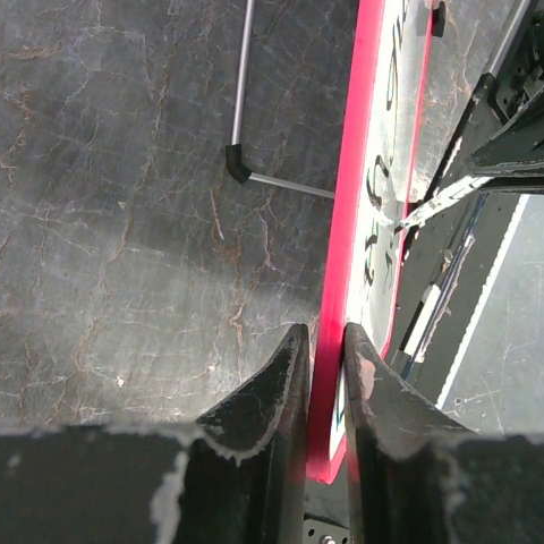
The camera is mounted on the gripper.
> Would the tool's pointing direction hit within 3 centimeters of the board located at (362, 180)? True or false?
False
